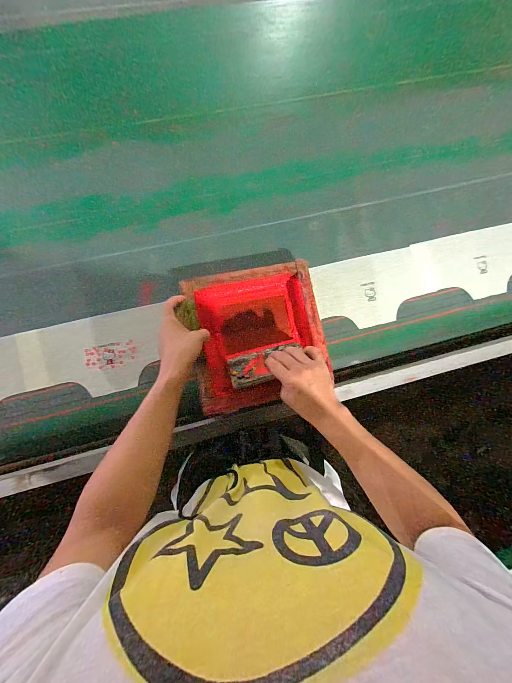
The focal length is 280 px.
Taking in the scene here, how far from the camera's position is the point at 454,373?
998 mm

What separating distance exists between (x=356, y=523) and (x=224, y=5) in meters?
0.990

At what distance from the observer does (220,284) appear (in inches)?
21.60

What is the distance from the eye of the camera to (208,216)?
24.20 inches

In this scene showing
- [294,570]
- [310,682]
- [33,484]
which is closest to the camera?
[310,682]

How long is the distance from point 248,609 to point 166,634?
5.8cm

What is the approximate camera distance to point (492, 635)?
7.37 inches

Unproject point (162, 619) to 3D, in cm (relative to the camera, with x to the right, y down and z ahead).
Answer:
(-6.8, 20.0, 20.2)

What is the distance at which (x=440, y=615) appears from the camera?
0.645 feet

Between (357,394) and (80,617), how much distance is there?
1.785 ft

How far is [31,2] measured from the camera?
2.041ft

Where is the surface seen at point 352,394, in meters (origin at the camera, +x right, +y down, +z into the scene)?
(0.212, 0.116, 0.614)

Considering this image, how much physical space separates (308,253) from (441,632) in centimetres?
57.8

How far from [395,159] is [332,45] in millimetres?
310

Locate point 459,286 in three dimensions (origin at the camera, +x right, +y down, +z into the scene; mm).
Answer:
(455, -124, 628)

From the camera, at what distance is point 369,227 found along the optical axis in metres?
0.625

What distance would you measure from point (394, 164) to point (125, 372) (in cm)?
72.5

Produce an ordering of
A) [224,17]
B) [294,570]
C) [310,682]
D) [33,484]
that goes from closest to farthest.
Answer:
[310,682], [294,570], [33,484], [224,17]

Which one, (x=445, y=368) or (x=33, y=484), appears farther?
(x=445, y=368)

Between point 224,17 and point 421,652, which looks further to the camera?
point 224,17

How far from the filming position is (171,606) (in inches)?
8.33

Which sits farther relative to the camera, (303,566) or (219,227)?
(219,227)

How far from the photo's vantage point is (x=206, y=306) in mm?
547
